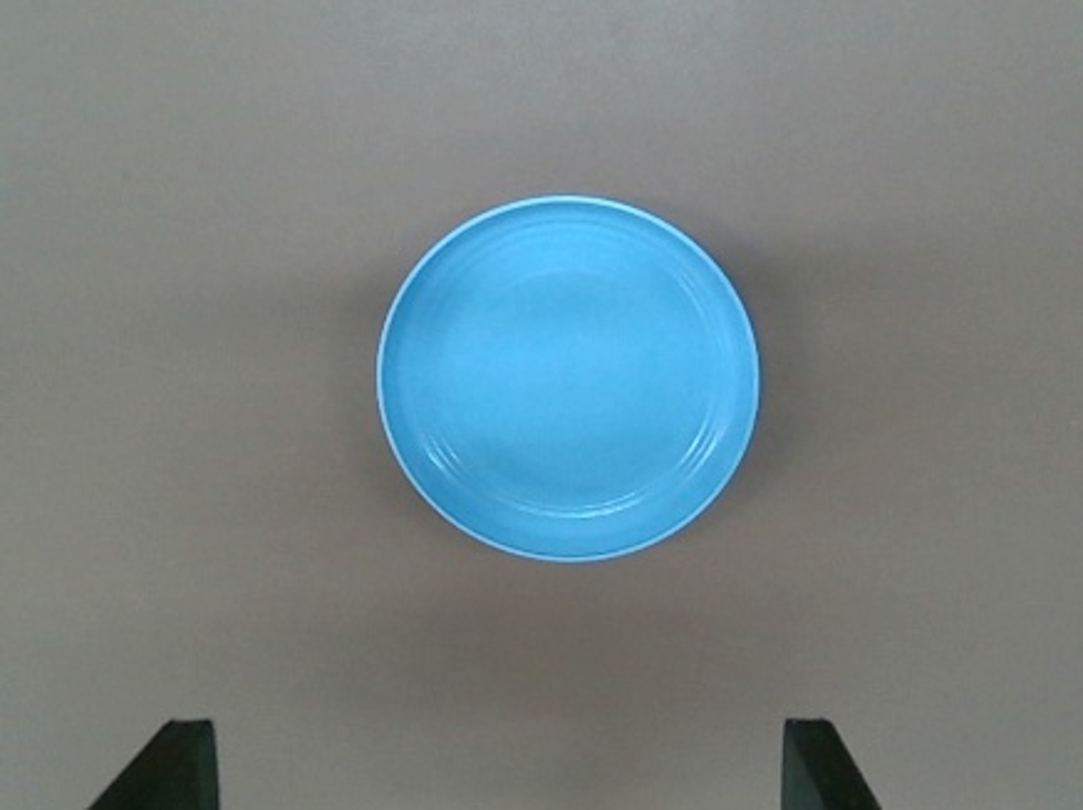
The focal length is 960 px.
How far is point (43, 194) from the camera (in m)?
0.502
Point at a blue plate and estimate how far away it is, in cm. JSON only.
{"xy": [568, 355], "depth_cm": 51.4}
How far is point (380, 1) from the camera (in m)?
0.470
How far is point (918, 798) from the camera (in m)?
0.590
